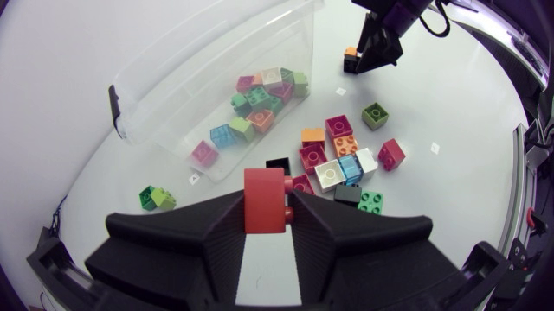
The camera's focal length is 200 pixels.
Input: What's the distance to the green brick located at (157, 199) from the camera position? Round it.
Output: roughly 0.26 m
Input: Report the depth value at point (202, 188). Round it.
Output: roughly 0.29 m
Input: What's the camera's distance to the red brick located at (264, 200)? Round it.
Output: roughly 0.09 m
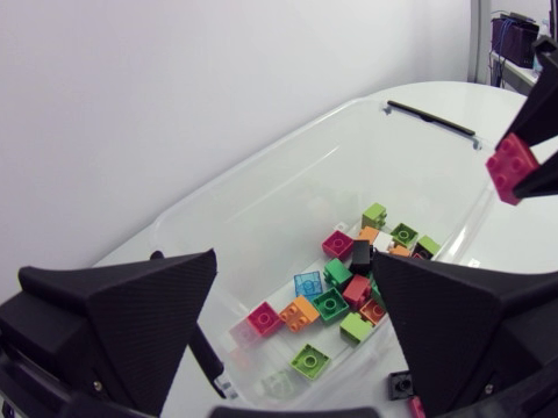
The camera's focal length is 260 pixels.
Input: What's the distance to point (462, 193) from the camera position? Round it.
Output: roughly 0.23 m
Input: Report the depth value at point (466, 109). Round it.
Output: roughly 0.52 m
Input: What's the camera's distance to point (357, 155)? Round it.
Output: roughly 0.31 m
